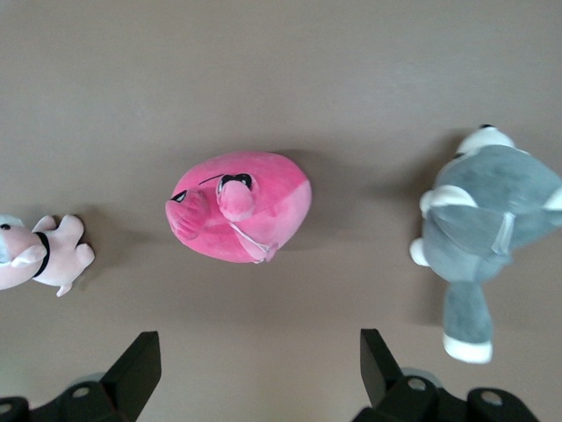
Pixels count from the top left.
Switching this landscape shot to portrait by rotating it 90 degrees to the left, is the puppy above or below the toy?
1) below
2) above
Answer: 1
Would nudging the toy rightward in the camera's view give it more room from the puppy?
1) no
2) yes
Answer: 2
